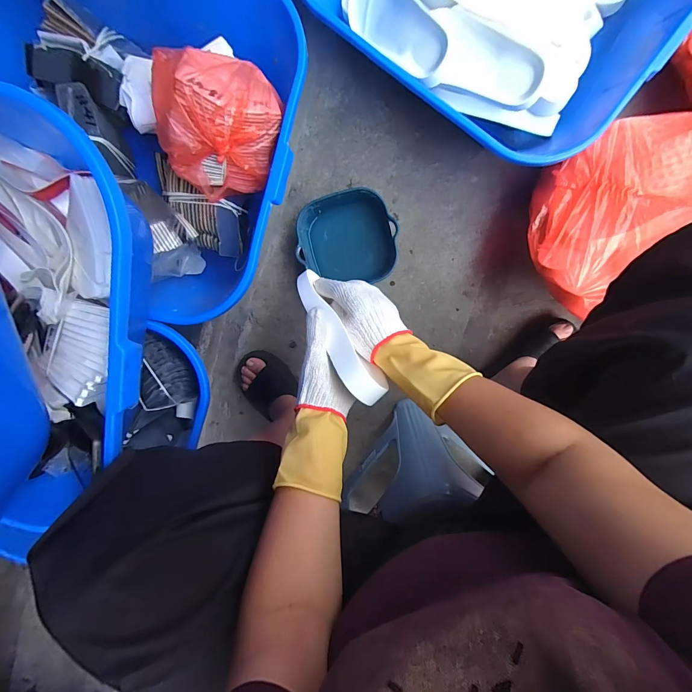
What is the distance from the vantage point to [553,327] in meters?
0.699

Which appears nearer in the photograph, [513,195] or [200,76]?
[200,76]

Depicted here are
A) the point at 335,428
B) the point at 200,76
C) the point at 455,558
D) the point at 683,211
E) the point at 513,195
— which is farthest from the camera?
the point at 513,195

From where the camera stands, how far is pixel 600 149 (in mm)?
569

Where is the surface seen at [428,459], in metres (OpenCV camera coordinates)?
(0.135, 0.185, 0.558)

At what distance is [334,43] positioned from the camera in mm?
672

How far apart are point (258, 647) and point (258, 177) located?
1.921 feet

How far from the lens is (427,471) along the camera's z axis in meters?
0.538

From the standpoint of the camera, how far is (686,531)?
0.682 ft

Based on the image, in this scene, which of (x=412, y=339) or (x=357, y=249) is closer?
(x=412, y=339)

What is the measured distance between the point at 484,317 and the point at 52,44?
902 millimetres

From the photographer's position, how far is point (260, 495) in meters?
0.413

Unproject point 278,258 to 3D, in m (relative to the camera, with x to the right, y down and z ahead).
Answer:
(-0.152, -0.196, 0.767)

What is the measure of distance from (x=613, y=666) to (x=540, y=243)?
23.03 inches

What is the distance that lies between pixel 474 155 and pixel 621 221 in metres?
0.305

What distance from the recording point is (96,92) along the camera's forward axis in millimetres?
568

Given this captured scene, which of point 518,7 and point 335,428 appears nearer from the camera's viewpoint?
point 335,428

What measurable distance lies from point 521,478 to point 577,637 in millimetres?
155

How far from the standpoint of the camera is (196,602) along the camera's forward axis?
33.0 centimetres

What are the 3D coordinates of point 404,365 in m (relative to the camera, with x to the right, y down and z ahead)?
(0.072, 0.024, 0.424)

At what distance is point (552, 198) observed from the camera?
587mm

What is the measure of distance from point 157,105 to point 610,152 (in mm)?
703

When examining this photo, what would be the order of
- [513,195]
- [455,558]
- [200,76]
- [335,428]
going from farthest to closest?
1. [513,195]
2. [200,76]
3. [335,428]
4. [455,558]
